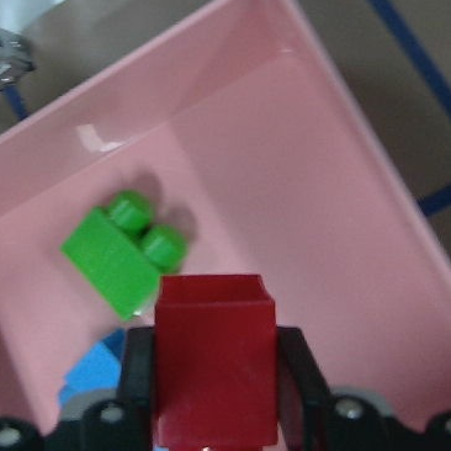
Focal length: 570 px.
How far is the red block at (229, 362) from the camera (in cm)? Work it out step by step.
True span ≈ 2.8 cm
Opposite edges: (155, 362), (275, 362)
Span in pixels = 275 - 155 = 120 px
Depth = focal length · true span / span in pixels = 570 · 2.8 / 120 = 13.3 cm
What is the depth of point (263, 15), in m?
0.29
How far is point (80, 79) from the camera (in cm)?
40.0
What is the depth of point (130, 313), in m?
0.34
